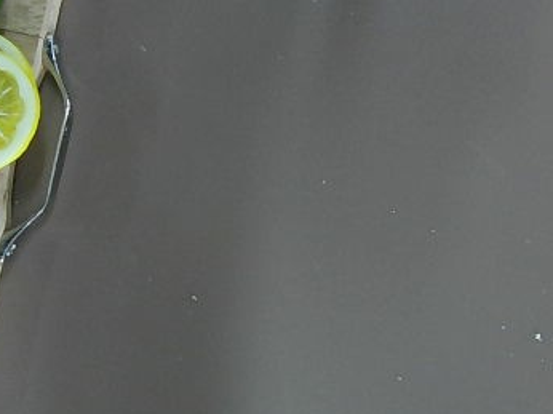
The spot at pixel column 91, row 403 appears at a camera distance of 0.38 metres.
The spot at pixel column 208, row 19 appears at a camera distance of 0.38 metres.
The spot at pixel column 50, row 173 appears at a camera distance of 0.38 metres.
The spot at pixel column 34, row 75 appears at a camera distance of 0.36 metres.
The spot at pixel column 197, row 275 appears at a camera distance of 0.38 metres.
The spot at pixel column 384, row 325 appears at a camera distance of 0.38 metres.
